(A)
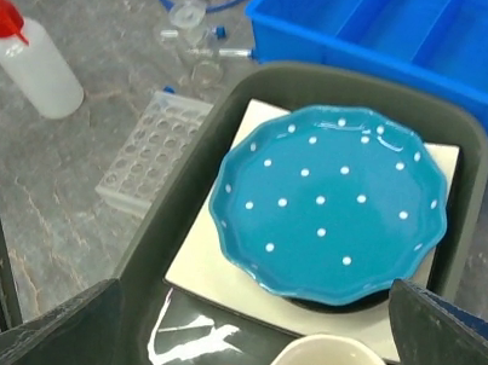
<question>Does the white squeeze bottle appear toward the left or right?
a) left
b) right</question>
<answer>a</answer>
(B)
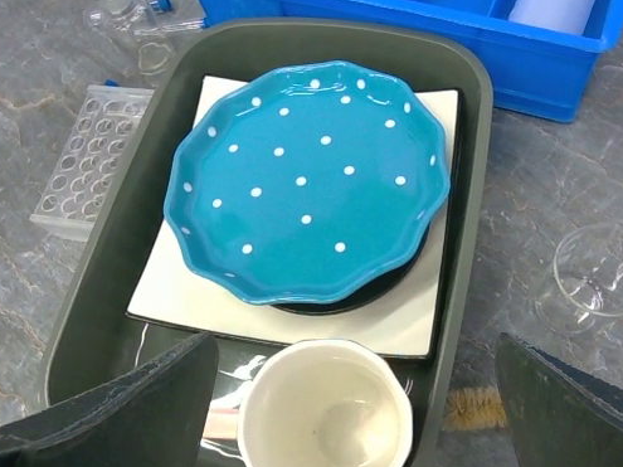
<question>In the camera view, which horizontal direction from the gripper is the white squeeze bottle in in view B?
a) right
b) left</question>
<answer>a</answer>
